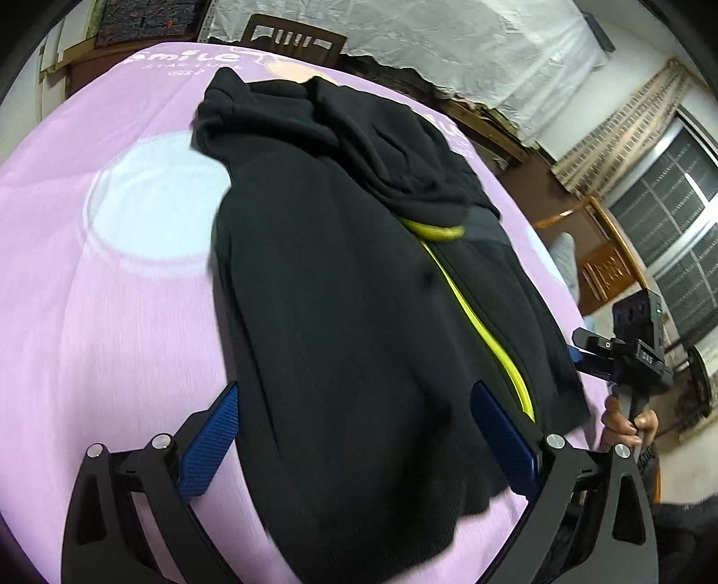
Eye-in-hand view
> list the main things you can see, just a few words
hoodie, pink cloth, grippers, hand, wooden chairs, curtain, window
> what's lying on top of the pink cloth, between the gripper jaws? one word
hoodie
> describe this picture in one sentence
A black hoodie with a yellow-green zipper lies on a pink printed cloth in a room with wooden chairs, while a hand holds another gripper device at the right.
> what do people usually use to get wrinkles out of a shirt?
an iron or steamer
> What's the distance to pixel (457, 358) from the camera position?
5.7 in
> Hey, which is nearer the camera, pixel (476, 385) or the black hoodie near (341, 288)?
pixel (476, 385)
